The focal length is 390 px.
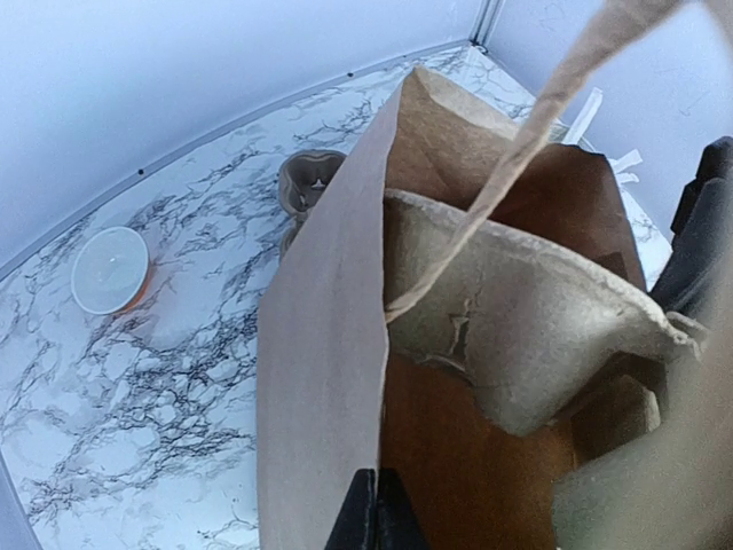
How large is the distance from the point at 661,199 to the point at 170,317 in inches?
34.01

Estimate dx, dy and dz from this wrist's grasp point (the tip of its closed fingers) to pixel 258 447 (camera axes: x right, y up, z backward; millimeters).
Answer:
(-125, -124, -286)

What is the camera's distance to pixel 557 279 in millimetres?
74

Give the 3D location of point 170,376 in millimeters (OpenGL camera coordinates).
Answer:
(-247, -114, -416)

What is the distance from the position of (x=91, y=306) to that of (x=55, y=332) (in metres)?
0.109

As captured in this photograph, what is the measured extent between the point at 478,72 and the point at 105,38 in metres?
0.653

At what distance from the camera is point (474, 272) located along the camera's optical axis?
0.092 metres

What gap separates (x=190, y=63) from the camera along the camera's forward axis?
1.454 ft

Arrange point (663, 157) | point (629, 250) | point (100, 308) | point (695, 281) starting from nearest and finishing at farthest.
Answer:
point (695, 281) → point (629, 250) → point (100, 308) → point (663, 157)

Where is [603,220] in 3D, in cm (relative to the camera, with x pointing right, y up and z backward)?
(11.3, 3.0, -16.6)

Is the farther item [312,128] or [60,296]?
[312,128]

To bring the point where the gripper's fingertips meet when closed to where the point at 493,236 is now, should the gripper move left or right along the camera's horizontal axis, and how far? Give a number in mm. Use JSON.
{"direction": "right", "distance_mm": 26}

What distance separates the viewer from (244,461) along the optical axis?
0.392m

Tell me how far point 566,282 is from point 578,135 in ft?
1.482

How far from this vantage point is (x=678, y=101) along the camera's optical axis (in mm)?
472

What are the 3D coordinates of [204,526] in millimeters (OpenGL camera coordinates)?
(-194, -280, -355)

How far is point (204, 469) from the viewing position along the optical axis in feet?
1.250

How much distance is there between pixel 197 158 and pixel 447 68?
1.630ft

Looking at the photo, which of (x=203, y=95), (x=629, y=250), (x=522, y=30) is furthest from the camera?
(x=522, y=30)

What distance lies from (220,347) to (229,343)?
0.013 meters

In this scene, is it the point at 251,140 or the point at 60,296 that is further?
the point at 251,140

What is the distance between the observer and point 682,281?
8.7 centimetres

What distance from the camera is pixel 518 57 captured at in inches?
28.23

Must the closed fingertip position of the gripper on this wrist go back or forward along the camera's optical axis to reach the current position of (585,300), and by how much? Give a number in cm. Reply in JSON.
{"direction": "back", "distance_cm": 2.1}

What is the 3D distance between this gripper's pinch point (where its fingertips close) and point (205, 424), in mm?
382

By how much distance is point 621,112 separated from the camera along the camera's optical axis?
1.933ft
